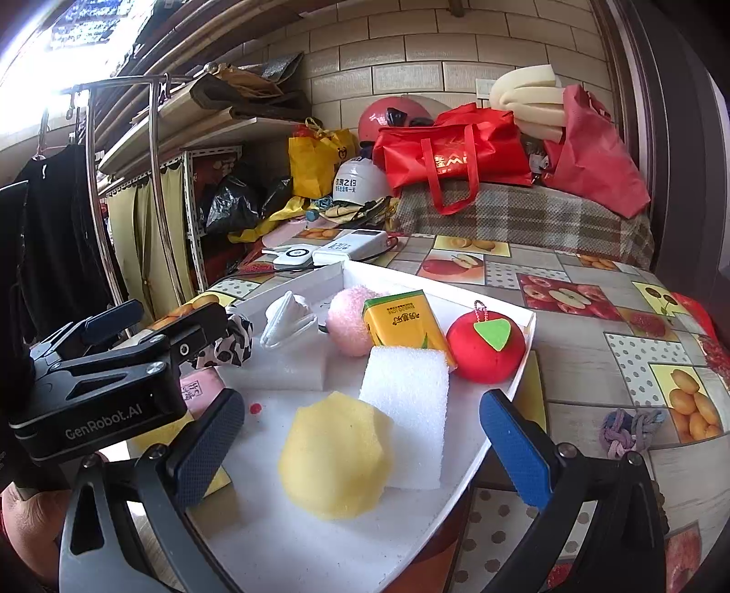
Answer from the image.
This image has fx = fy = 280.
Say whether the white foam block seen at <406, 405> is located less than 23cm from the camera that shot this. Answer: yes
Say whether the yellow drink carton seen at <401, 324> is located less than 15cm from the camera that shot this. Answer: no
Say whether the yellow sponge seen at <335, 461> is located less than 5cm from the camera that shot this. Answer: no
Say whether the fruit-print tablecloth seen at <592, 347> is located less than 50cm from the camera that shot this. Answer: yes
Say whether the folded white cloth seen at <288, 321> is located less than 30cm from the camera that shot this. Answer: yes
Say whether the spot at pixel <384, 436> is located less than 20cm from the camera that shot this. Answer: yes
